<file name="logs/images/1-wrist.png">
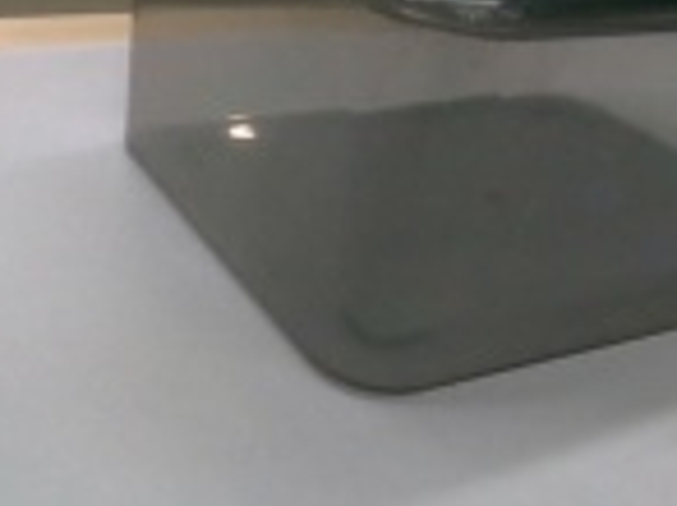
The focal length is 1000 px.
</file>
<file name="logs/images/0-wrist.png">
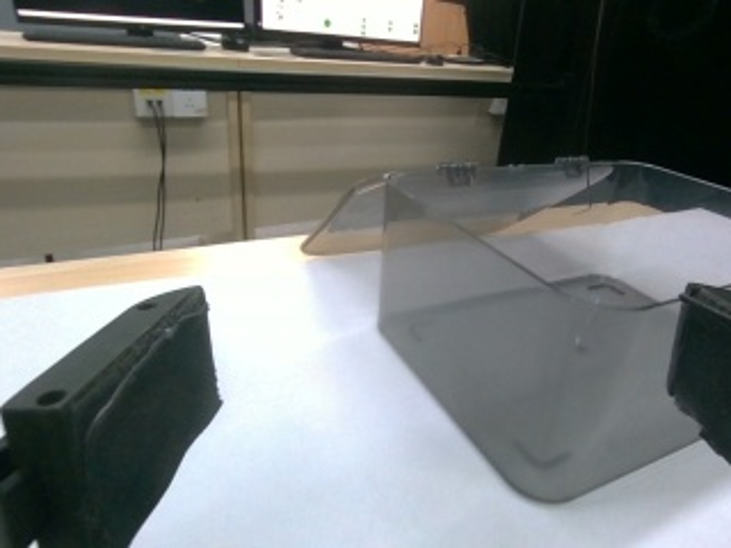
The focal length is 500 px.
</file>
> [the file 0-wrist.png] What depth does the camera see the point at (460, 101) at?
From where the picture was taken, the point at (460, 101) is about 1.693 m away.
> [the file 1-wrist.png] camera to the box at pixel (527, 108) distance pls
The box at pixel (527, 108) has a depth from the camera of 0.223 m.
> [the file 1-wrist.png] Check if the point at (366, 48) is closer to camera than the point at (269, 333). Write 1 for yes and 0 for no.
1
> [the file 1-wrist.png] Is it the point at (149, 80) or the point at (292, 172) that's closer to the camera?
Out of the point at (149, 80) and the point at (292, 172), closest to the camera is the point at (292, 172).
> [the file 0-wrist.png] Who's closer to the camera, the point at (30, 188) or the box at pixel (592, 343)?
The nearer to the camera, of the point at (30, 188) and the box at pixel (592, 343), is the box at pixel (592, 343).
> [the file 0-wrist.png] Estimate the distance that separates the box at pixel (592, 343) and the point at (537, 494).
Measured point to point, the box at pixel (592, 343) and the point at (537, 494) are 0.078 m apart.
